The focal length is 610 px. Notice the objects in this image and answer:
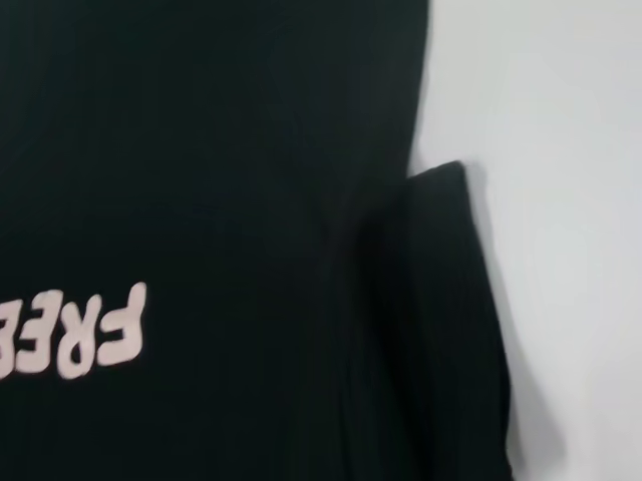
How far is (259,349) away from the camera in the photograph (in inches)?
12.23

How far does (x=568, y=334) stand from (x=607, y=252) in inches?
1.44

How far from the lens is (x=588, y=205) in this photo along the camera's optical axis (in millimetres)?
255

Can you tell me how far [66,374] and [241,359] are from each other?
13.3cm

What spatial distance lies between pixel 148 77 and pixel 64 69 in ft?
0.364

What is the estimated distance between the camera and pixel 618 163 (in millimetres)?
255

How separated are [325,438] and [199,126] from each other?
0.729 feet

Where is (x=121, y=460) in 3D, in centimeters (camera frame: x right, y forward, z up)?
(-11.1, 33.1, -11.8)

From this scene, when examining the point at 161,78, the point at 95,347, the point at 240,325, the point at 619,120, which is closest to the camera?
the point at 619,120

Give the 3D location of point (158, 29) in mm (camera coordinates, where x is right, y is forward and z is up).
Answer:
(-126, 461, 160)

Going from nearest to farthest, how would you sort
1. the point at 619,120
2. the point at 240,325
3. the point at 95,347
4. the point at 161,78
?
the point at 619,120 < the point at 240,325 < the point at 95,347 < the point at 161,78

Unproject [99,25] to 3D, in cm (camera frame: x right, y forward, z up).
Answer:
(-18.8, 50.6, 17.9)

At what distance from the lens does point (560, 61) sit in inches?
11.24

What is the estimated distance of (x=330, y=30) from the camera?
370mm

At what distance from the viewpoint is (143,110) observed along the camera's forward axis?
1.428 feet

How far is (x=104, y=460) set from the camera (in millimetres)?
337

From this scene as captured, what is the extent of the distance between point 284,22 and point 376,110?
0.357 ft

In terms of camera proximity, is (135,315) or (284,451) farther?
(135,315)

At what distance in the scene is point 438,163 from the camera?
0.299 m

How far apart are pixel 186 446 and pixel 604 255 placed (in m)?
0.219

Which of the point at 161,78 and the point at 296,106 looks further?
the point at 161,78

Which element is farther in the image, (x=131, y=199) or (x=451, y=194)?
(x=131, y=199)

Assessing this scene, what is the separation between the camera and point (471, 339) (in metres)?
0.259
